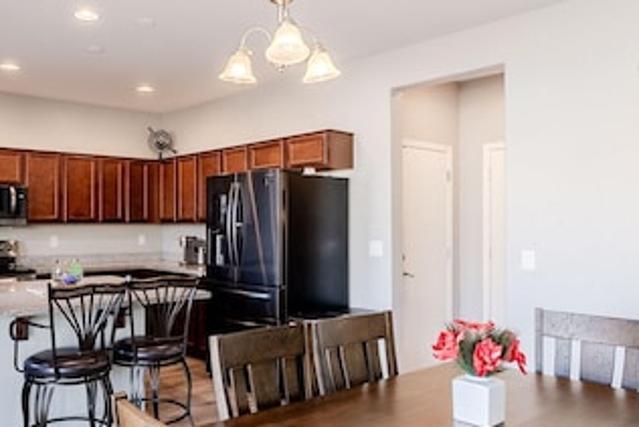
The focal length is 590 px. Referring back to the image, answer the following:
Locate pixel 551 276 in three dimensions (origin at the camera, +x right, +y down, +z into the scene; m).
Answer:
(1.37, 0.39, 4.01)

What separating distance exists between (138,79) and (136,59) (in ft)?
2.21

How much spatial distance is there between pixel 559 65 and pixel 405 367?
2.58 m

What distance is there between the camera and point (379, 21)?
4116mm

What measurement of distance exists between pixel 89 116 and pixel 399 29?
376 cm

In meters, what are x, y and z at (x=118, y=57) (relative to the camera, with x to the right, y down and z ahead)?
(-1.66, -1.28, 4.65)

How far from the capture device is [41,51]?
4.37m

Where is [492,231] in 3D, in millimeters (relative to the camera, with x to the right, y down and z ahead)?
(1461, 165, 5659)

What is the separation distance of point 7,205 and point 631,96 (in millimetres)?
5074

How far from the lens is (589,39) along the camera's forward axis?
3874 mm

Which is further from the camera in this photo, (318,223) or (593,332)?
(318,223)

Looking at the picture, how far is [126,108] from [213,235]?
2.40 meters

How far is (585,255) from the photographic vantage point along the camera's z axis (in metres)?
3.88

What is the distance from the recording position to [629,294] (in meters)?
3.74

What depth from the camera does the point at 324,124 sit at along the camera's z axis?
17.3 feet

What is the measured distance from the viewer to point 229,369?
6.10 feet

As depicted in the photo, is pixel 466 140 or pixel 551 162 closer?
pixel 551 162

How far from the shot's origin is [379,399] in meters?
2.10

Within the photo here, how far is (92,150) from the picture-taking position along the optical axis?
6.39m

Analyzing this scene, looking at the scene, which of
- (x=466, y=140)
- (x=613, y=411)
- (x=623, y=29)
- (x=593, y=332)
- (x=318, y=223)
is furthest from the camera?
(x=466, y=140)

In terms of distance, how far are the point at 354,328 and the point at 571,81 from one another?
2.39 metres

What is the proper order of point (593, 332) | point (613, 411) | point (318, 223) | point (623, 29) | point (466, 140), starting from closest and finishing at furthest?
point (613, 411) < point (593, 332) < point (623, 29) < point (318, 223) < point (466, 140)

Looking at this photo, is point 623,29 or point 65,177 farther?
point 65,177
